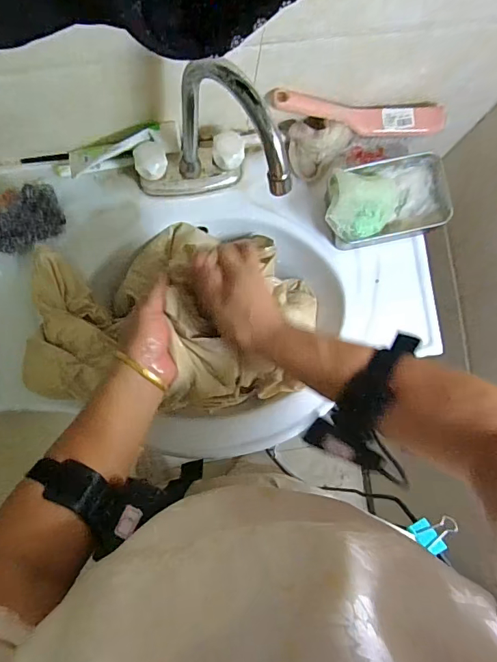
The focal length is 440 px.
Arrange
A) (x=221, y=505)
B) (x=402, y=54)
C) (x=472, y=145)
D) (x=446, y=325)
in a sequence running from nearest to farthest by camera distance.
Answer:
(x=221, y=505), (x=402, y=54), (x=472, y=145), (x=446, y=325)

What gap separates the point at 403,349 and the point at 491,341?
469mm

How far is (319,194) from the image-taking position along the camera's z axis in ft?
2.120

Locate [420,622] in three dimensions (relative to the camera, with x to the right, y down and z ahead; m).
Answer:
(0.077, 0.131, 0.185)

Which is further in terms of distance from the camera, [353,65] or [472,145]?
[472,145]

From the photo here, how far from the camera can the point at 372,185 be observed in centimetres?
59.1

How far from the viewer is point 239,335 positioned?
396 millimetres

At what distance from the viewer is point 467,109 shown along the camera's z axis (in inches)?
26.65

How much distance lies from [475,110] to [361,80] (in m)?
0.202

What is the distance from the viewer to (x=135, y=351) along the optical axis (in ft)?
1.331

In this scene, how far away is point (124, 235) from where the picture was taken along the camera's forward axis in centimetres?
60.8

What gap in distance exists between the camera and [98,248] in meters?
0.598

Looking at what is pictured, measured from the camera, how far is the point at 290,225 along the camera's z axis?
0.638 m

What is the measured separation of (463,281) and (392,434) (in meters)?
0.532

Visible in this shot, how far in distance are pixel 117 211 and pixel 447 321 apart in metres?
0.608

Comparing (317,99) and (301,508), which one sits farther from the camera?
(317,99)

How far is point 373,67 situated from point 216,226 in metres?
0.255

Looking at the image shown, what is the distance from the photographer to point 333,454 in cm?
37.9

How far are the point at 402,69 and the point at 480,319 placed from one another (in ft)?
1.323

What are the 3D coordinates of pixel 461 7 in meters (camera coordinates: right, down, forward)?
(0.202, -0.307, 0.500)

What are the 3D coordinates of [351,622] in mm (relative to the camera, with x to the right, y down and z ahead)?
(44, 126, 174)

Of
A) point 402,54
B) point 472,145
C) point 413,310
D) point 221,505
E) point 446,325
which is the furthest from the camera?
point 446,325
